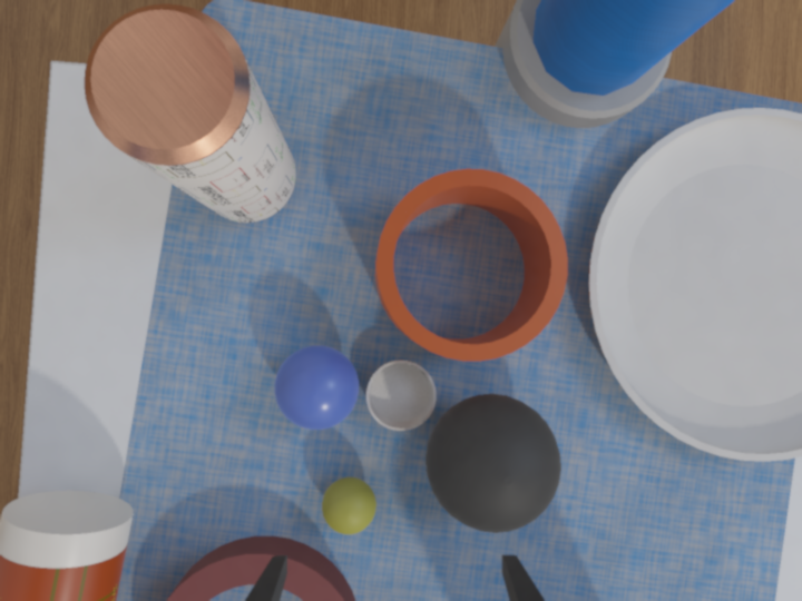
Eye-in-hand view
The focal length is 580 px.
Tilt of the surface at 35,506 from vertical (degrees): 0
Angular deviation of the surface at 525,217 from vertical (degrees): 0
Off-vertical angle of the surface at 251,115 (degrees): 0
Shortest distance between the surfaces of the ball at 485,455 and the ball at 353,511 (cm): 3.2
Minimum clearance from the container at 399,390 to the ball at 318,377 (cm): 0.5
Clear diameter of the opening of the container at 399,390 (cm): 3.4
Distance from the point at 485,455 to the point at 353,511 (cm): 7.8
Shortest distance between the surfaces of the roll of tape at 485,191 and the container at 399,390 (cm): 1.0
